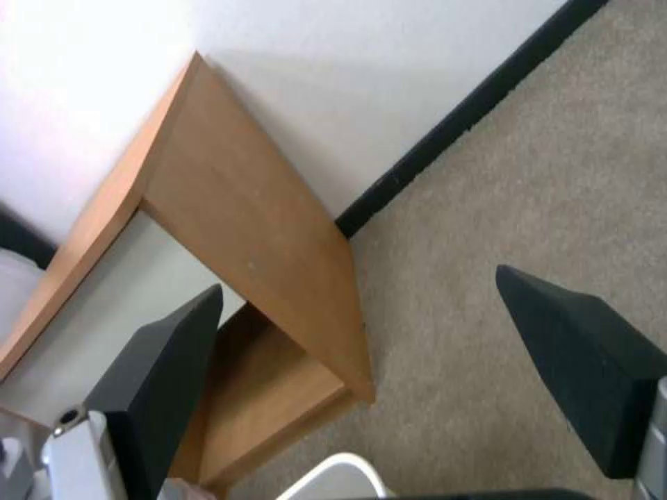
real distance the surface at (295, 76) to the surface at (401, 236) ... 12.4 in.
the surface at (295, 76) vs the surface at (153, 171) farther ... The surface at (295, 76).
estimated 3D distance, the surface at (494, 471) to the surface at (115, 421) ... 18.3 in.
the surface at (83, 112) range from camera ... 24.1 in.
